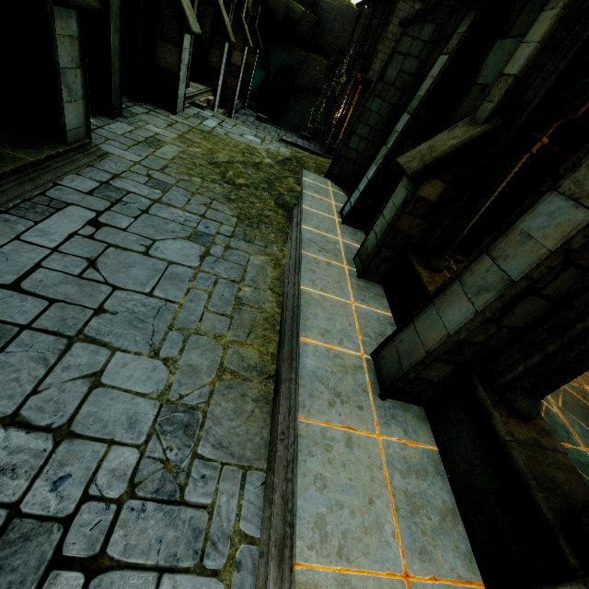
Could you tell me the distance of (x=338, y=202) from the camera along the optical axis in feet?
28.0

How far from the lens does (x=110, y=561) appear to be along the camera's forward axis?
2041 millimetres

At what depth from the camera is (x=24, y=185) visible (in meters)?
4.55

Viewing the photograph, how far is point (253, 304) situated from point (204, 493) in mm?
2526

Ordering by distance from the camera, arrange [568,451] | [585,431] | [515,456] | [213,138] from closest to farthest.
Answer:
[515,456], [568,451], [585,431], [213,138]

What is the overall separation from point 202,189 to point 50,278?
404cm

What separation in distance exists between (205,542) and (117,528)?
2.16ft

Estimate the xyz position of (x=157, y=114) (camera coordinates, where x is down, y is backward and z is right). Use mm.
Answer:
(-5904, -9664, -4485)

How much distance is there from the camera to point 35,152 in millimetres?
4934

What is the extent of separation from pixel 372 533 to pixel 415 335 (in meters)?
1.98

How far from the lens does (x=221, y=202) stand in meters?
6.67

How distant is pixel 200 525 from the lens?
236cm

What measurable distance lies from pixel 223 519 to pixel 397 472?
171cm

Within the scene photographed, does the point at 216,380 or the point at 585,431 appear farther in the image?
the point at 585,431

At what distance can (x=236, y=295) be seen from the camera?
4.51m

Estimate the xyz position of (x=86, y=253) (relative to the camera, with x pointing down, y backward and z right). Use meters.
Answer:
(-0.57, -4.07, -2.87)

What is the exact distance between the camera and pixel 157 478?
2.48 metres

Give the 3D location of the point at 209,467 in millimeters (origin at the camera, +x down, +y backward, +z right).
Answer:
(1577, -2678, -774)

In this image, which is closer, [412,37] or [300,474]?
[300,474]

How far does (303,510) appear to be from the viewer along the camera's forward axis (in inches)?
95.3

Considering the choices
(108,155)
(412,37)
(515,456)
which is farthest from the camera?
(412,37)

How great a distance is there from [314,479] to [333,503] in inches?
9.5
